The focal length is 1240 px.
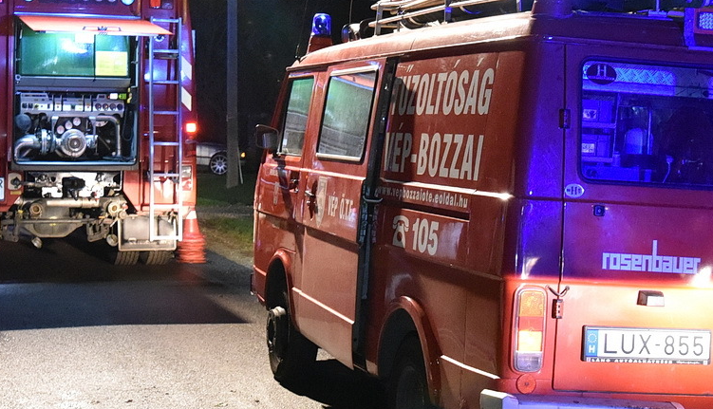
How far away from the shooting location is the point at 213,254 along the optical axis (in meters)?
16.7

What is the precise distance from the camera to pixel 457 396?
5.72m

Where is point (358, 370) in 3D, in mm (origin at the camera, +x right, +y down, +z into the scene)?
(10, 1054, 7941)

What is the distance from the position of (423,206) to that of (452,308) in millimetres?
666

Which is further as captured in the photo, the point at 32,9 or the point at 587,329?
the point at 32,9

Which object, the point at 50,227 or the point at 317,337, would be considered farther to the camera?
the point at 50,227

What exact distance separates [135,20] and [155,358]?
15.8 feet

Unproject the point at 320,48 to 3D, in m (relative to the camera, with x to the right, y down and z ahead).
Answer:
(-0.27, -1.17, 9.28)

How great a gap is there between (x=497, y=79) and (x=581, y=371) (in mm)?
1367

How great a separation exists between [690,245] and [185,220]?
842cm

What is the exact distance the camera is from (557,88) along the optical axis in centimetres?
548

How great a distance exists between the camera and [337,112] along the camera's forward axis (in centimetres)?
795

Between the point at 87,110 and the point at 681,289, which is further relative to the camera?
the point at 87,110

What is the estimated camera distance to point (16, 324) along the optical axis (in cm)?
1076

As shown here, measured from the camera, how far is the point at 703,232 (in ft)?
18.4

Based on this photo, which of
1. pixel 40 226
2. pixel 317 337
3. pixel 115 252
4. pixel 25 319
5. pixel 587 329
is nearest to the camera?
pixel 587 329

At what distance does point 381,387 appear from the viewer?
28.5 feet

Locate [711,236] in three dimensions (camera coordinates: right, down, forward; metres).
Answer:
(1.58, 0.14, 5.62)

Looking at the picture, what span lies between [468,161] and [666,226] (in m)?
0.94

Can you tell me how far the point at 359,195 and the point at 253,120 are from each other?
3849cm

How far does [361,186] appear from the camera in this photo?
7104 millimetres

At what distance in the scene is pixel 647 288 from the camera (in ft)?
18.1

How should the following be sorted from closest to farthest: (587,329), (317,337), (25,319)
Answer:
(587,329), (317,337), (25,319)
